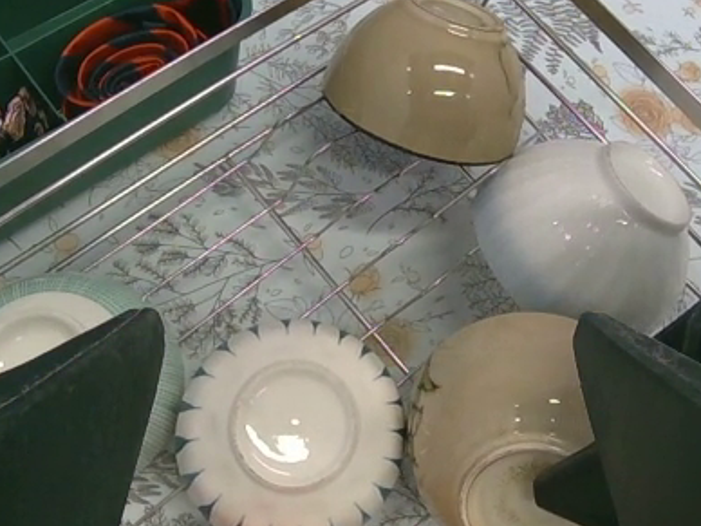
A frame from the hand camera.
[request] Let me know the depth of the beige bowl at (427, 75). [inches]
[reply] about 13.4 inches
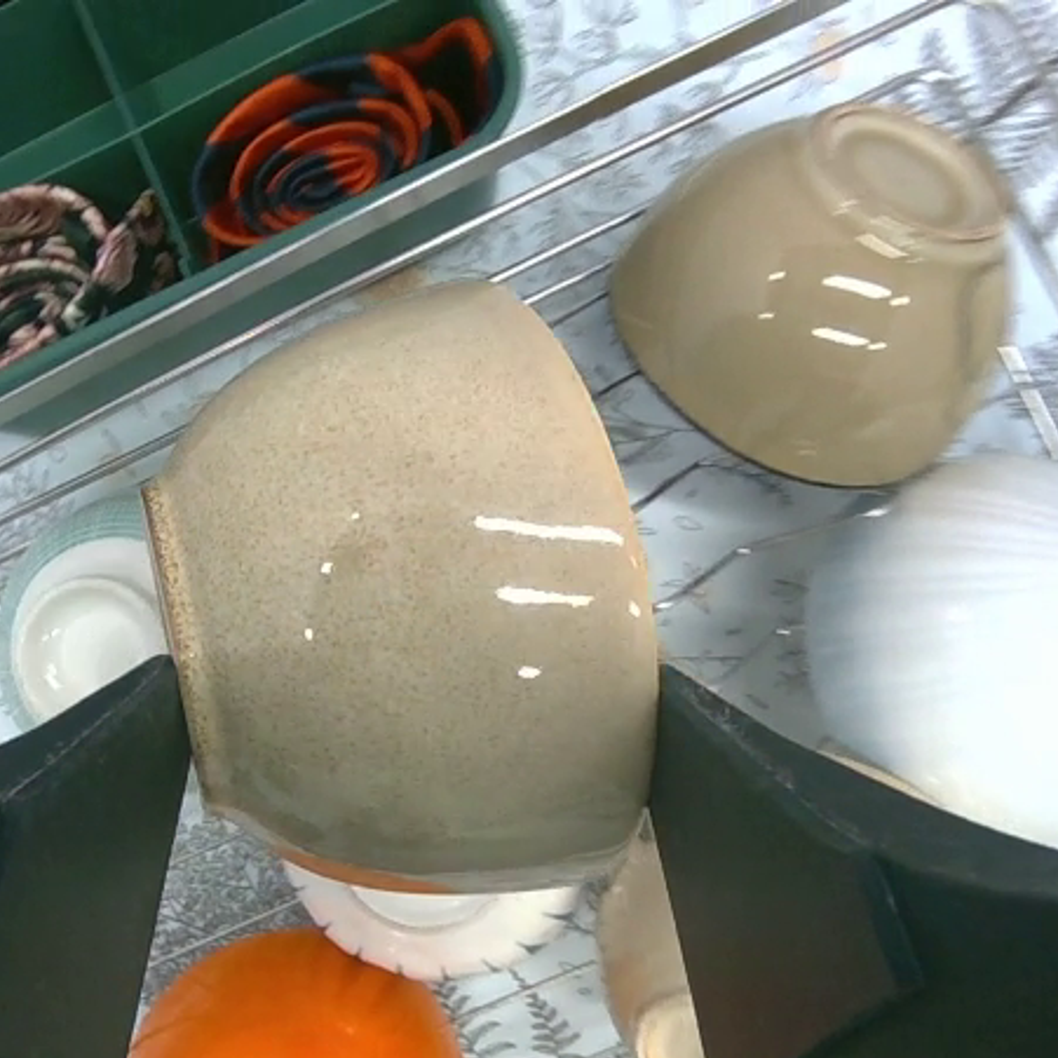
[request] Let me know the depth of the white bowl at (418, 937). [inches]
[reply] about 10.6 inches
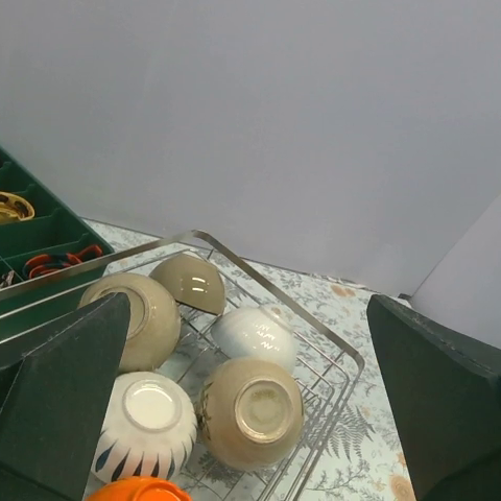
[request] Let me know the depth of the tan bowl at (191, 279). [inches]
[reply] about 19.9 inches
